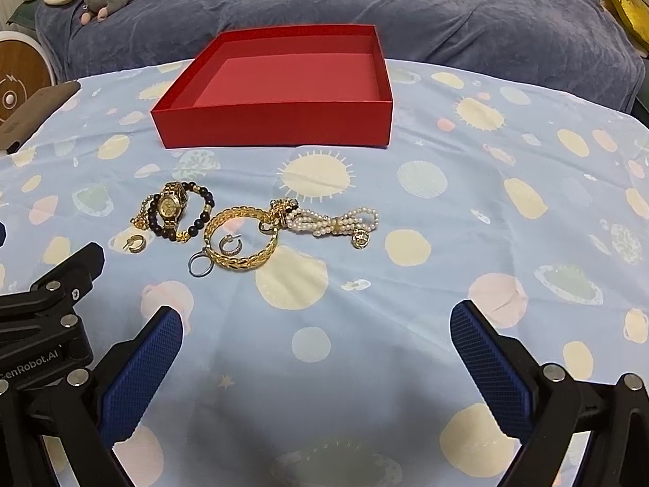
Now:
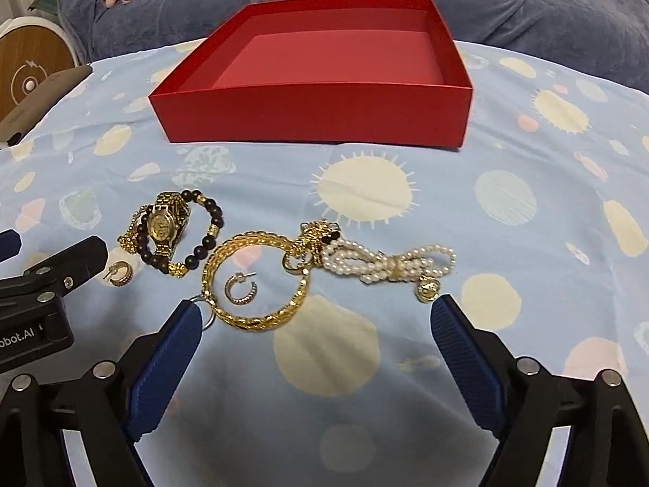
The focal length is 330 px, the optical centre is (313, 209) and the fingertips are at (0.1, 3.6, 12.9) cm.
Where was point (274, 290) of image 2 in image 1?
[254, 245]
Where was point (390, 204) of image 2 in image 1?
[334, 186]
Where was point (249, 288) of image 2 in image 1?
[236, 244]
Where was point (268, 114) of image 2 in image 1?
[243, 126]
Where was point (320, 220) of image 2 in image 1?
[284, 198]
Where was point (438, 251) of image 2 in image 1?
[365, 212]
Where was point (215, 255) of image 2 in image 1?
[211, 223]
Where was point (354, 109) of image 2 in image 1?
[307, 121]
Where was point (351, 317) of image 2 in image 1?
[307, 257]
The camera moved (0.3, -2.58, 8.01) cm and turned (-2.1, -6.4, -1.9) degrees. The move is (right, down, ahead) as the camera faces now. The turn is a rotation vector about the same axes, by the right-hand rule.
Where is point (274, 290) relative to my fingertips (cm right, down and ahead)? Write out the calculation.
Match in image 1: (254, 245)
Lens distortion: small
With the camera's turn undone = (254, 245) rotated by (2.1, 6.4, 1.9) degrees = (291, 231)
Parallax in y = 231 - 290 = -59 px
Pixels from centre = 231 - 209 = 22 px
Depth = (focal length * move down - pixels from centre * move ahead) / parallax = (330 * (-2.58) - 22 * 8.01) / (-59) = (-851.4 - 176.22) / (-59) = -1027.62 / (-59) = 17.4 cm
Right of the camera = (x - centre x) * depth / focal length = (274 - 313) * 17.4 / 330 = -2.1 cm
Down from the camera = (y - centre y) * depth / focal length = (290 - 209) * 17.4 / 330 = 4.3 cm
Offset = (right, down, depth) - fingertips = (-2.1, 4.3, 17.4) - (0.1, 3.6, 12.9) = (-2.2, 0.7, 4.5) cm
Is that point where the fingertips would close? no
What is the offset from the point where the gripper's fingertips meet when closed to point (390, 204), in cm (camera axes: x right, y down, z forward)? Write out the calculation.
Match in image 1: (334, 186)
Lens distortion: small
With the camera's turn undone = (334, 186) rotated by (2.1, 6.4, 1.9) degrees = (373, 175)
Parallax in y = 175 - 204 = -29 px
Pixels from centre = 175 - 209 = -34 px
Depth = (focal length * move down - pixels from centre * move ahead) / parallax = (330 * (-2.58) - (-34) * 8.01) / (-29) = (-851.4 - (-272.34)) / (-29) = -579.06 / (-29) = 20.0 cm
Right of the camera = (x - centre x) * depth / focal length = (390 - 313) * 20.0 / 330 = 4.7 cm
Down from the camera = (y - centre y) * depth / focal length = (204 - 209) * 20.0 / 330 = -0.3 cm
Offset = (right, down, depth) - fingertips = (4.7, -0.3, 20.0) - (0.1, 3.6, 12.9) = (4.6, -3.9, 7.1) cm
Is that point where the fingertips would close? no
